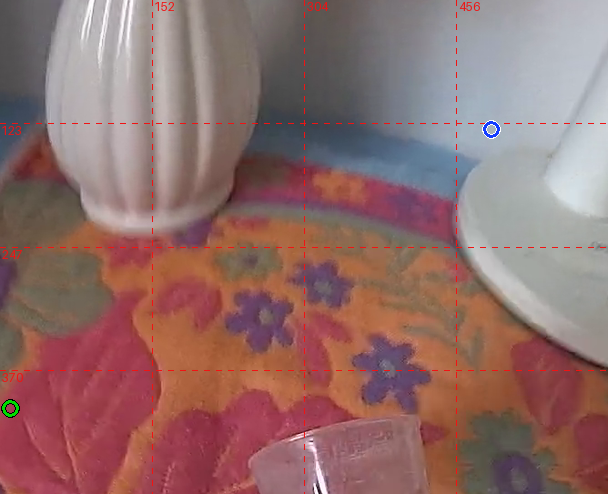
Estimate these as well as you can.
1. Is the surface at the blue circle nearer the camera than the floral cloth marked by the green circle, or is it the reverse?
the floral cloth marked by the green circle
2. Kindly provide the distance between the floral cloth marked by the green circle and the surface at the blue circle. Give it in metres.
~0.312 metres
